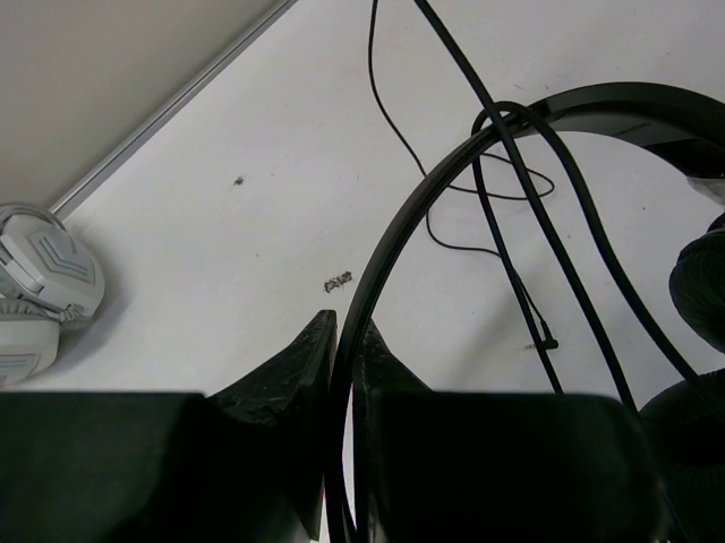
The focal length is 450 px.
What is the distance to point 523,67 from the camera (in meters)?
0.48

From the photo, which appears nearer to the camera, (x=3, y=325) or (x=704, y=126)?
(x=704, y=126)

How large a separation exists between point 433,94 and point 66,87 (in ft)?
1.30

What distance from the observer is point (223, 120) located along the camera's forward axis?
1.704 ft

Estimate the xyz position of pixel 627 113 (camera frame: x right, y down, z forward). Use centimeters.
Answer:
(6.8, -4.2, 11.3)

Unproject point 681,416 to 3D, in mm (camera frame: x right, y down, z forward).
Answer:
(111, 49, 153)

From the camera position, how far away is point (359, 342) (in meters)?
0.11

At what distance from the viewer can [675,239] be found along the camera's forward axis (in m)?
0.37

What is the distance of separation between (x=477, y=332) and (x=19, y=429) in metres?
0.36

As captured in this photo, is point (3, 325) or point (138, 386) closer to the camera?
point (3, 325)

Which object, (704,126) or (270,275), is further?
(270,275)

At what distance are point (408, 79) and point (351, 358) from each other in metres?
0.46

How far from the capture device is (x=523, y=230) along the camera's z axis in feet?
1.31

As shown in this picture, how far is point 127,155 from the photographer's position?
52.6cm

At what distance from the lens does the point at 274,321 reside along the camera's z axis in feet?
1.33

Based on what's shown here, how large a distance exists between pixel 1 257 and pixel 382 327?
325 mm

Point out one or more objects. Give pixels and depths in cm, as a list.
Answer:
- thin headband [391,243]: 10.7 cm

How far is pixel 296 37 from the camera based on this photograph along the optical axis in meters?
0.56
